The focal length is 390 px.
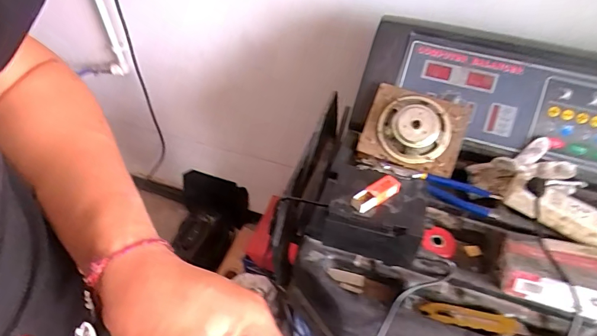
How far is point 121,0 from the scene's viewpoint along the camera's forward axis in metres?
1.05

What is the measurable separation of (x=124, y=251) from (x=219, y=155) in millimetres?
1209

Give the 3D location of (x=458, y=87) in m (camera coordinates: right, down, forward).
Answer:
(0.294, -0.148, 0.711)

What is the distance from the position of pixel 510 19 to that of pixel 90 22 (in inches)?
46.48

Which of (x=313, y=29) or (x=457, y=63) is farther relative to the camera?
(x=313, y=29)

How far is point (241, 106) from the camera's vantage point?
4.313ft

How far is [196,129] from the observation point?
4.412ft

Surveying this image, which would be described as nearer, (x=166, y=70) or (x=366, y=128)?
(x=366, y=128)

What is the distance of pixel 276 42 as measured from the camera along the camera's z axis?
111.8 cm

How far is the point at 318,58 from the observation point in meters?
1.07

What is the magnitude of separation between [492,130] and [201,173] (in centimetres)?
110.6

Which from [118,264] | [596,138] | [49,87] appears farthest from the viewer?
[596,138]

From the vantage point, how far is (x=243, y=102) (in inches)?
51.49

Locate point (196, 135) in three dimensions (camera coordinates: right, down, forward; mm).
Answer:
(-356, -115, 1356)

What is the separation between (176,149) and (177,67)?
0.34m

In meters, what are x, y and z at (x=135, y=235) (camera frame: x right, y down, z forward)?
(-0.102, 0.042, 0.244)

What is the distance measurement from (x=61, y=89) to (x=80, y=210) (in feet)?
0.43

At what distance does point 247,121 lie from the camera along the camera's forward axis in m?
1.34

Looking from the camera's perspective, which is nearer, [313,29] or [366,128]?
[366,128]

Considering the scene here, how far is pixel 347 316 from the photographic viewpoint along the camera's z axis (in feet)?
1.88

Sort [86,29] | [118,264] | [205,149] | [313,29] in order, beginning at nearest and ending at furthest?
[118,264] → [313,29] → [86,29] → [205,149]

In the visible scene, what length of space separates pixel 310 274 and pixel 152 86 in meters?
0.92

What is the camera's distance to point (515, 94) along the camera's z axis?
68.3 centimetres
